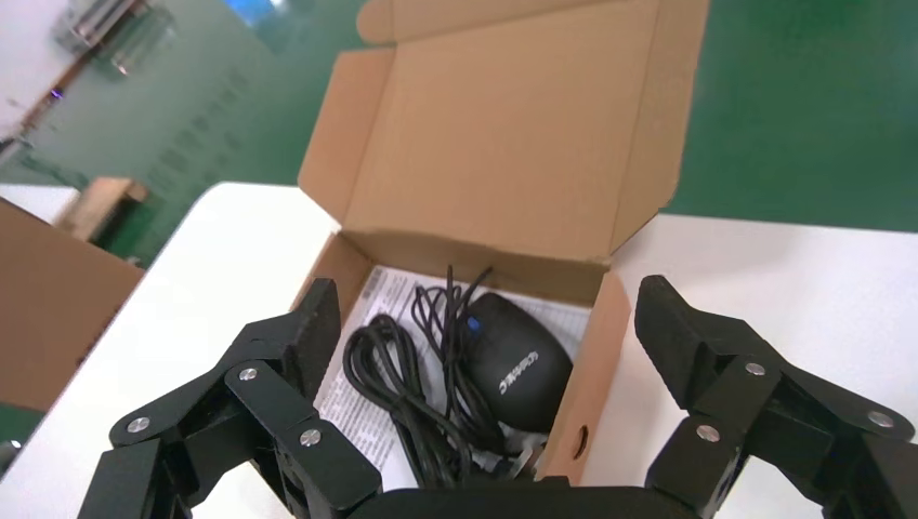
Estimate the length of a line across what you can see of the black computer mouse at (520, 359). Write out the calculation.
Actual size ~ 5.0 cm
Edge pixels: (479, 389), (553, 336)
Apparent size = sqrt((553 - 479)**2 + (389 - 336)**2) = 91 px
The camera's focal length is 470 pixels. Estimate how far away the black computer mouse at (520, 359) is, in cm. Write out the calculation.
Distance from the camera = focal length * actual size / apparent size = 470 * 5.0 / 91 = 25.8 cm
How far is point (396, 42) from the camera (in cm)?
40.3
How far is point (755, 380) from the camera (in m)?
0.094
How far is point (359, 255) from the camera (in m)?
0.383
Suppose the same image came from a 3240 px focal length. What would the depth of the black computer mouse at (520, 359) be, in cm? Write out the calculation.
Distance from the camera = focal length * actual size / apparent size = 3240 * 5.0 / 91 = 178.0 cm
